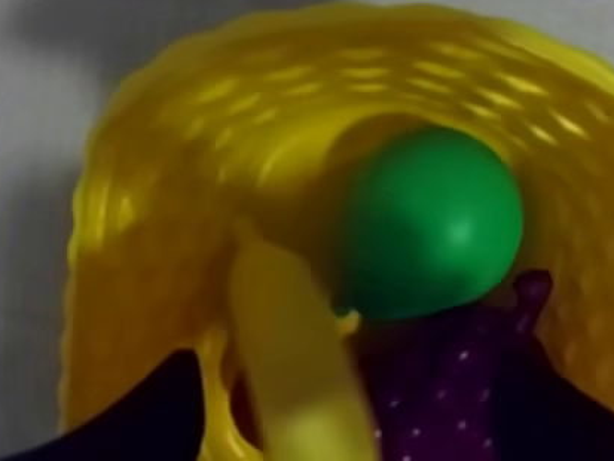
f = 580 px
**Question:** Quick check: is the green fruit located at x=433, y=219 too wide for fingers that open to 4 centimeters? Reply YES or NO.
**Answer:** YES.

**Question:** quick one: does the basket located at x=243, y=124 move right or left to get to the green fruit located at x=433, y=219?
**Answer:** Right.

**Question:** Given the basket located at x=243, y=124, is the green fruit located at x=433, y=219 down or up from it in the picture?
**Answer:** Down.

